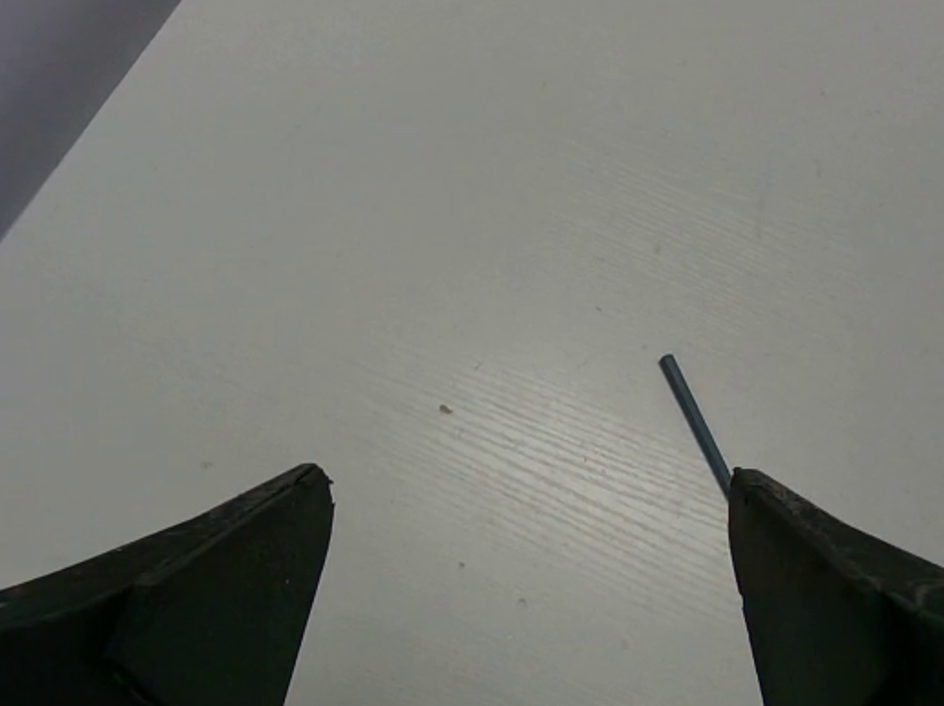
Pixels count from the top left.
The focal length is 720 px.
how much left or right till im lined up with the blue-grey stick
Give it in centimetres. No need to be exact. right: 7cm
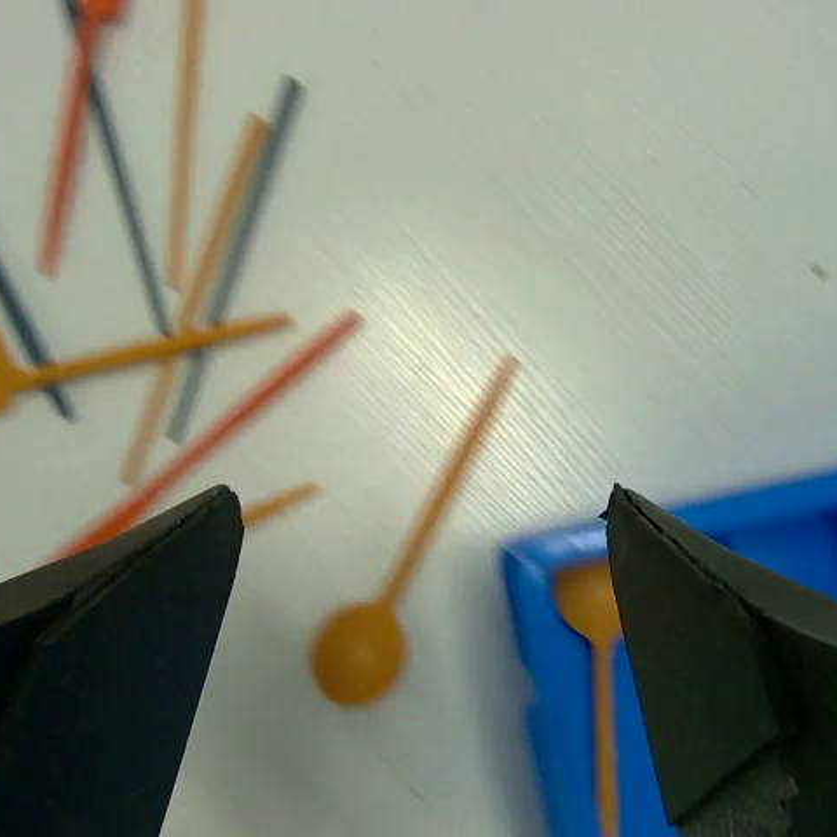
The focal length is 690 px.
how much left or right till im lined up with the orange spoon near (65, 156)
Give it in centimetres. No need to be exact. left: 18cm
